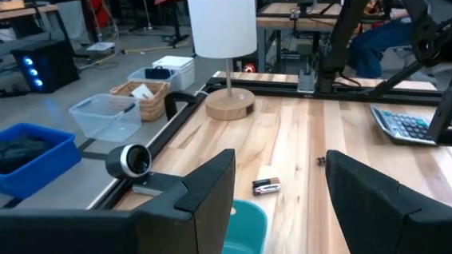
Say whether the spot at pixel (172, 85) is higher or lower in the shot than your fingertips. higher
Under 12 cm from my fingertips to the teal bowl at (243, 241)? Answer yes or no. no
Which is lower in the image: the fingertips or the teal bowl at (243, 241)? the teal bowl at (243, 241)
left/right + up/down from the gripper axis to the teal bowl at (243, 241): left 3.1 cm, down 23.2 cm
